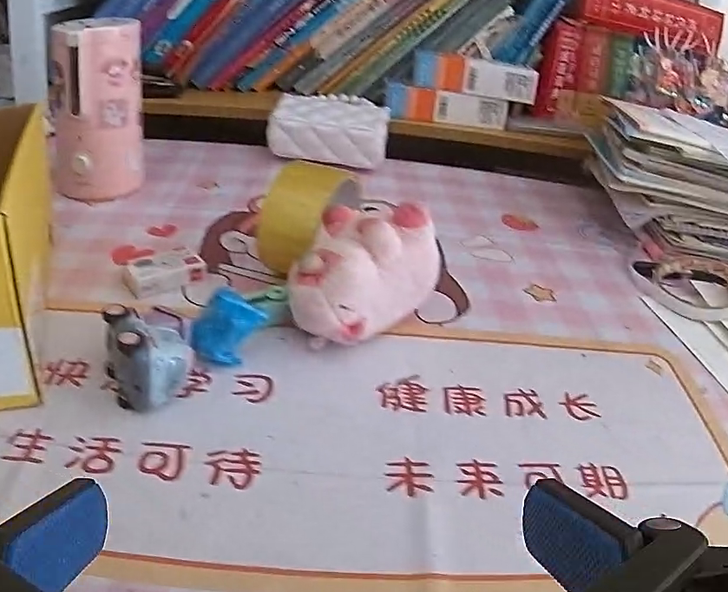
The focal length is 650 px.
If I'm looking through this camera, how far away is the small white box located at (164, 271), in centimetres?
Somewhere near 42.9 cm.
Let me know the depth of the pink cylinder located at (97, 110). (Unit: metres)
Somewhere near 0.512 m.
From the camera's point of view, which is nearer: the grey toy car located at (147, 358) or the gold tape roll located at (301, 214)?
The grey toy car is closer to the camera.
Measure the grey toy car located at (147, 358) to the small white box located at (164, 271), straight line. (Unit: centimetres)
I get 12.9 cm.
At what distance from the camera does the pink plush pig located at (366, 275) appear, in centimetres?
37.6 cm.
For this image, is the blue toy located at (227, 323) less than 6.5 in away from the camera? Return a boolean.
False
